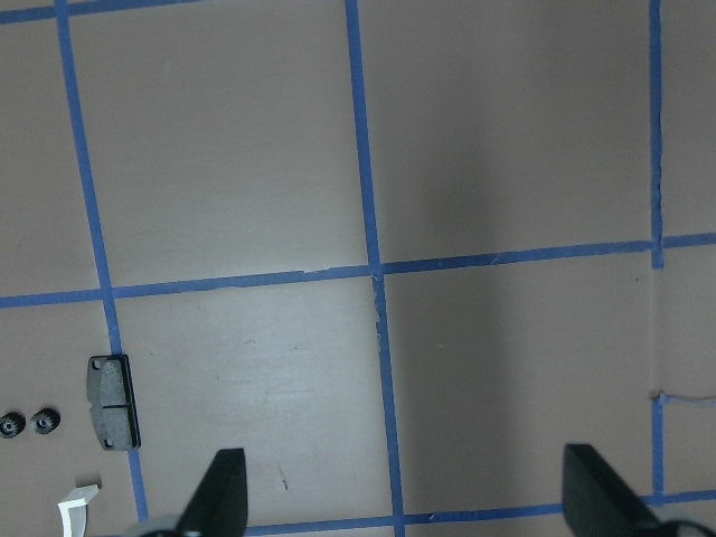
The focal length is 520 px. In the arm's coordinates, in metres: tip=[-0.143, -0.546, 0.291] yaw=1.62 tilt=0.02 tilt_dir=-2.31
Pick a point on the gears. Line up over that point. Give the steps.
Gears: pixel (45, 421)
Where the gripper would land: (382, 302)
Gap right in the image ≈ -0.312 m
Gap up in the image ≈ -0.107 m
Image right, in the arm's axes = (cos(yaw), sin(yaw)) = (cos(1.62), sin(1.62)) = (-0.049, 0.999)
Image up, in the arm's axes = (-sin(yaw), cos(yaw)) = (-0.999, -0.049)
Move = gap right · image right + gap up · image up = -0.312 · (-0.049, 0.999) + (-0.107) · (-0.999, -0.049) = (0.122, -0.306) m
Goal = tip + move = (-0.143, -0.546) + (0.122, -0.306) = (-0.021, -0.852) m
Distance to move = √(0.122² + (-0.306)²) = 0.329 m
Lined up to begin with (within 0.02 m)? 0.329 ≥ 0.02, so no
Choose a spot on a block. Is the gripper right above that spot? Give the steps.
Block: pixel (115, 401)
Where the gripper would land: (382, 302)
Gap right in the image ≈ -0.239 m
Gap up in the image ≈ -0.085 m
Image right, in the arm's axes = (cos(yaw), sin(yaw)) = (cos(1.62), sin(1.62)) = (-0.049, 0.999)
Image up, in the arm's axes = (-sin(yaw), cos(yaw)) = (-0.999, -0.049)
Move = gap right · image right + gap up · image up = -0.239 · (-0.049, 0.999) + (-0.085) · (-0.999, -0.049) = (0.097, -0.235) m
Goal = tip + move = (-0.143, -0.546) + (0.097, -0.235) = (-0.046, -0.781) m
Distance to move = √(0.097² + (-0.235)²) = 0.254 m
Lined up (within 0.02 m)? 0.254 ≥ 0.02, so no
